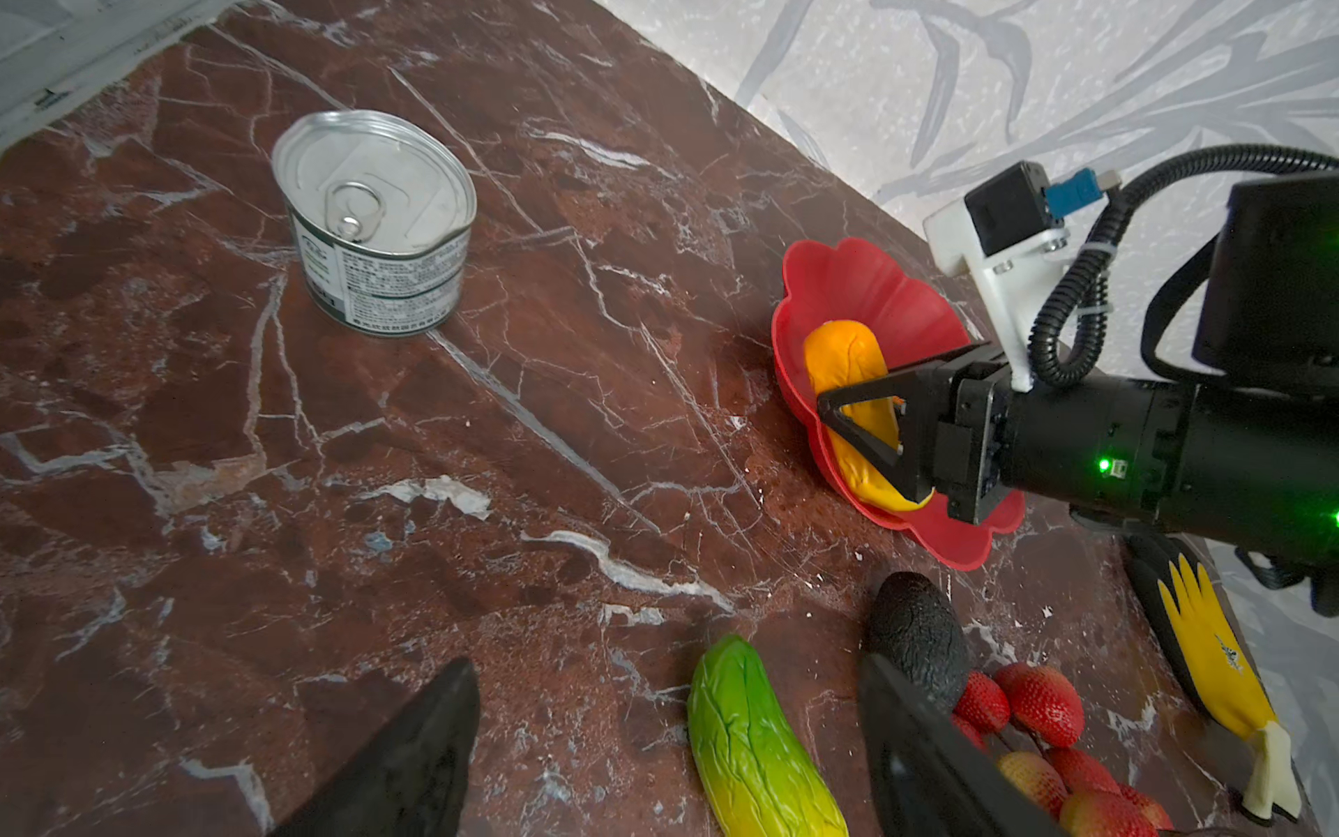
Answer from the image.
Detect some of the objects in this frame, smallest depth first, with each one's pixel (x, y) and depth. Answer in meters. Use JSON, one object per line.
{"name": "green yellow cucumber", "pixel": [758, 780], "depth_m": 0.202}
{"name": "metal tin can", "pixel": [382, 213], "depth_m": 0.203}
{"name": "red strawberry", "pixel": [1028, 771], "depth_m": 0.247}
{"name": "red strawberry", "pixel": [1079, 771], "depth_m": 0.269}
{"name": "dark avocado", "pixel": [913, 623], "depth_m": 0.280}
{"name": "red strawberry", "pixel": [1041, 699], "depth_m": 0.285}
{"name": "red strawberry", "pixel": [982, 703], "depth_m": 0.291}
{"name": "red flower-shaped bowl", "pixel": [909, 320], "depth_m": 0.429}

